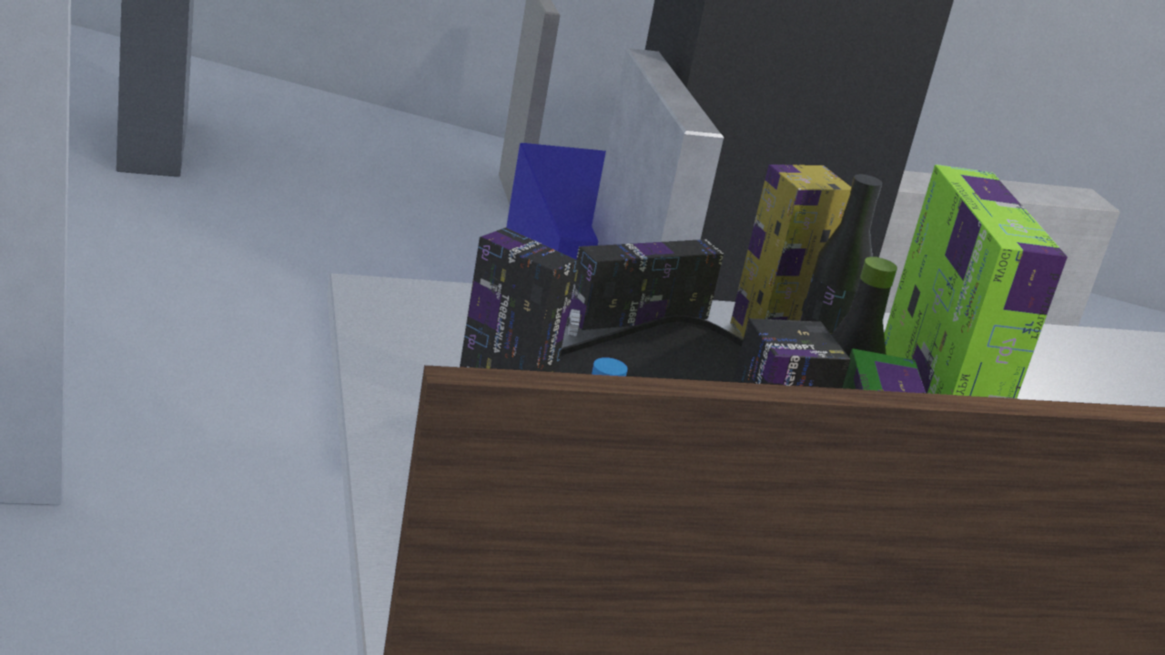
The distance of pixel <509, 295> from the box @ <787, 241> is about 0.37 m.
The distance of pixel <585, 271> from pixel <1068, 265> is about 2.26 m.
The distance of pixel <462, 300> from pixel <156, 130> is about 2.47 m.
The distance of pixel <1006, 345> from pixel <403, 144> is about 3.32 m.
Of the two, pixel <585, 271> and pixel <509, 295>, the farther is pixel <585, 271>.
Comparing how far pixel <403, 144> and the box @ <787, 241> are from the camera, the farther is pixel <403, 144>.
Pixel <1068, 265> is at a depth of 3.53 m.
